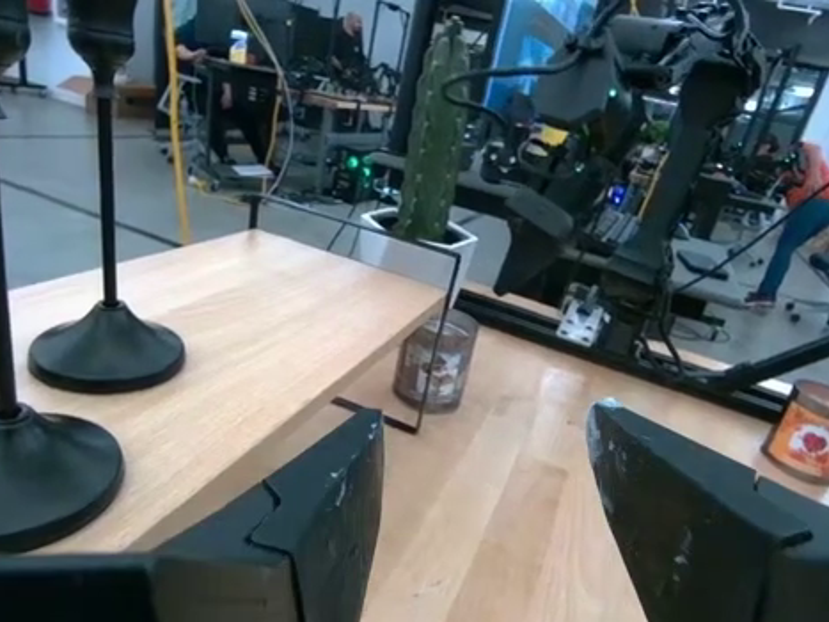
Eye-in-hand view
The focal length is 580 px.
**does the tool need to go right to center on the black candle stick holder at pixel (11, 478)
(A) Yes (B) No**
B

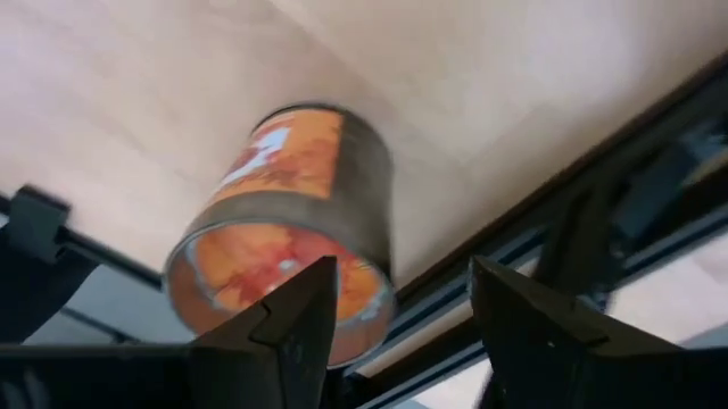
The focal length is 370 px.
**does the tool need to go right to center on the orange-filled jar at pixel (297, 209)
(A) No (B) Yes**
A

